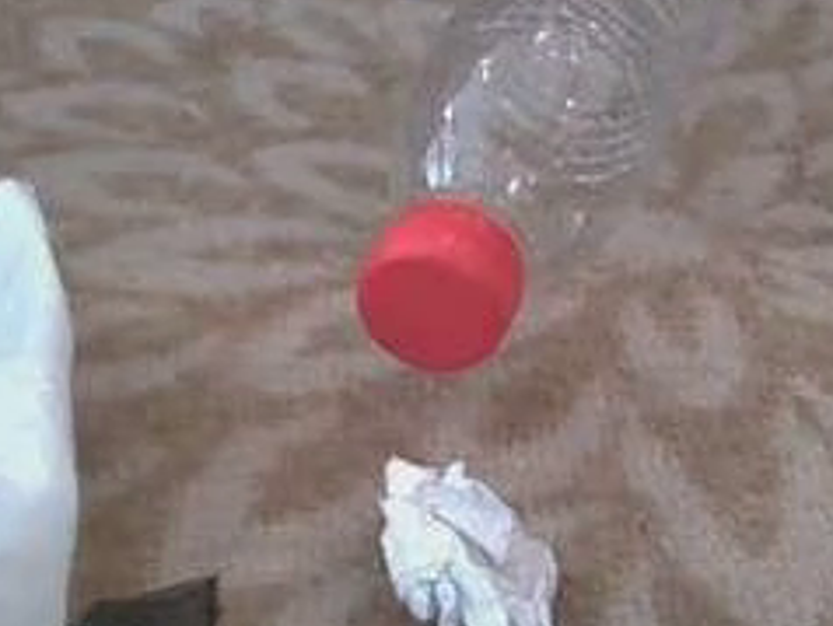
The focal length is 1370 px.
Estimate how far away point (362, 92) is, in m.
0.412
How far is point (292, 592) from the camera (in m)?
0.244
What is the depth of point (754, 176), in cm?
37.3
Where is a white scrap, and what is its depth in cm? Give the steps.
Location: (470, 582)
Endpoints: (397, 591), (554, 591)
Apparent size = 554 - 397 = 157 px
True size: about 2.7 cm
Distance from the camera = focal length * true size / apparent size = 1370 * 2.7 / 157 = 23.6 cm
